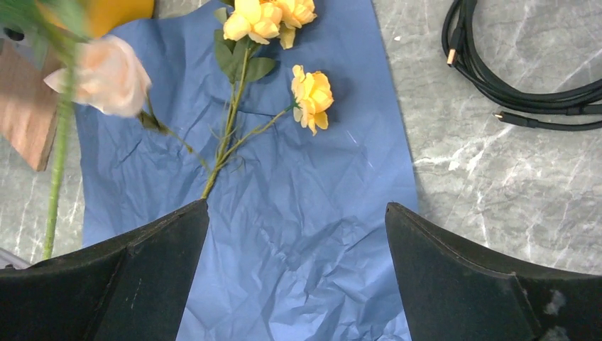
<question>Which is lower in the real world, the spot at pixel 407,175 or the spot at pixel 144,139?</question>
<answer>The spot at pixel 407,175</answer>
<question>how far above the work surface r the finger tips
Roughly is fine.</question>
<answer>0.19 m</answer>
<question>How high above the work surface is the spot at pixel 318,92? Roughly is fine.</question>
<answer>0.04 m</answer>
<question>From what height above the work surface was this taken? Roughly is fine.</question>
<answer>0.32 m</answer>
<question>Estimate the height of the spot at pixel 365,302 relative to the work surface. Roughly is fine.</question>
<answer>0.02 m</answer>
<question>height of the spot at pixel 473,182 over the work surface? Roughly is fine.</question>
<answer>0.00 m</answer>
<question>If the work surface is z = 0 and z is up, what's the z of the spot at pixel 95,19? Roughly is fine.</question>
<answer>0.07 m</answer>
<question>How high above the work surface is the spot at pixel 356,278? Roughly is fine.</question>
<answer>0.02 m</answer>
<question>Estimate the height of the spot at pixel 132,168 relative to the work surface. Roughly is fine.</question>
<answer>0.02 m</answer>
